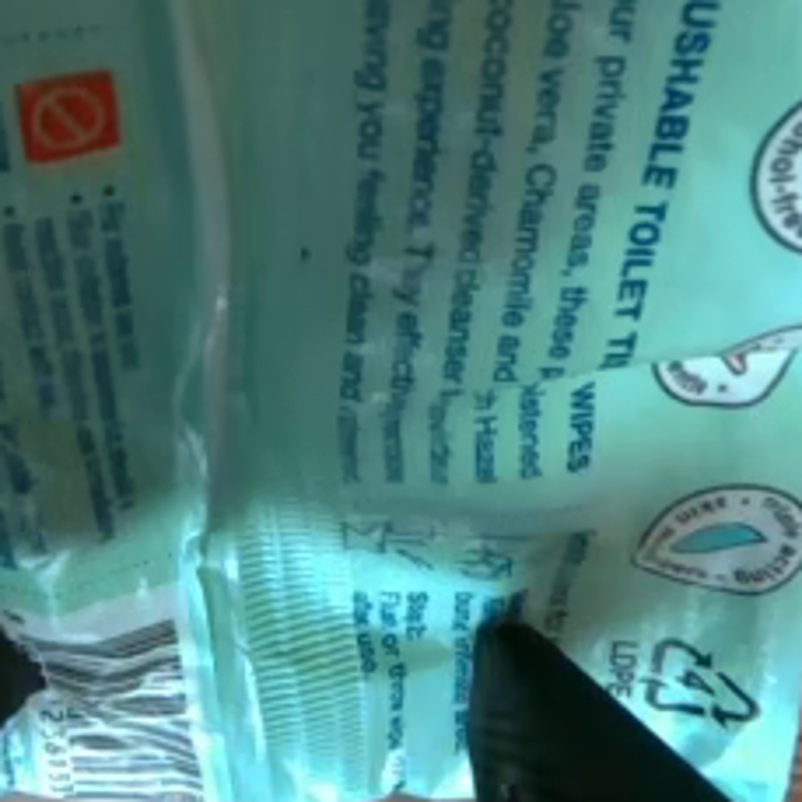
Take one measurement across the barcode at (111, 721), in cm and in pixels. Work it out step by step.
Physical size ~ 1.2 cm
Edge pixels: (55, 731), (186, 708)
Apparent size = sqrt((186 - 55)**2 + (731 - 708)**2) = 133 px
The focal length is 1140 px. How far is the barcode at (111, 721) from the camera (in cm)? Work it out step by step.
Depth = focal length * physical size / apparent size = 1140 * 1.2 / 133 = 10.3 cm
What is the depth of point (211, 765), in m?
0.11
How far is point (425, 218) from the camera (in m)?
0.07
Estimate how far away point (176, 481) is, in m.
0.09
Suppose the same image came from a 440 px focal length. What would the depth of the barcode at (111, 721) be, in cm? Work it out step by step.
Depth = focal length * physical size / apparent size = 440 * 1.2 / 133 = 4.0 cm
